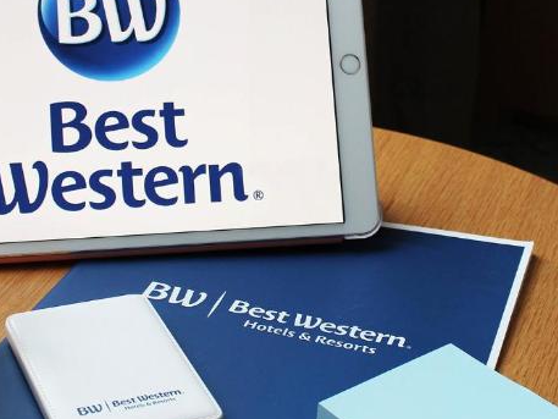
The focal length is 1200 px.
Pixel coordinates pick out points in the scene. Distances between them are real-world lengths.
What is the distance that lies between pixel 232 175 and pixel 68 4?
0.49 feet

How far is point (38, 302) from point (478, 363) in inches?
10.2

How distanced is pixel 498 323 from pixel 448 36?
1.35 metres

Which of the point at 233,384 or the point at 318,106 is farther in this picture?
the point at 318,106

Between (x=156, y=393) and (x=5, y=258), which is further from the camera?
(x=5, y=258)

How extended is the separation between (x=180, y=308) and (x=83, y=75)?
163 mm

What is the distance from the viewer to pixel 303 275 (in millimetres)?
740

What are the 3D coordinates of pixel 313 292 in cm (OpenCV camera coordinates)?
(2, 5, 72)

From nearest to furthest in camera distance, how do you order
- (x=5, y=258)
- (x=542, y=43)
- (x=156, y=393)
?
(x=156, y=393) → (x=5, y=258) → (x=542, y=43)

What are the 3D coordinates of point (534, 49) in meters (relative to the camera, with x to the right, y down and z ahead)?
(0.47, -0.29, 2.18)

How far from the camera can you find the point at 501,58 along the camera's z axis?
7.30 ft

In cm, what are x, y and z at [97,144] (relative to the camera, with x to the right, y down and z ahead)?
(-11, -4, 75)

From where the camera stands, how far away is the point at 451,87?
204cm

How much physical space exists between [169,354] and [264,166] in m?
0.18

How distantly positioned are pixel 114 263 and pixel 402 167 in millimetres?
244

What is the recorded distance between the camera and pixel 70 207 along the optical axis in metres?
0.74

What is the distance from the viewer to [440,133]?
2.07 meters

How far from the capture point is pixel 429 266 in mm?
748

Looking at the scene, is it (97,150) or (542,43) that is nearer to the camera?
(97,150)

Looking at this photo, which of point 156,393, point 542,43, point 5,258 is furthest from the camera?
point 542,43

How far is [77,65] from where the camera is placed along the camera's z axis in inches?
29.4

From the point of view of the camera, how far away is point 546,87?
2202 millimetres

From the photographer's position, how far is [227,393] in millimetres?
622
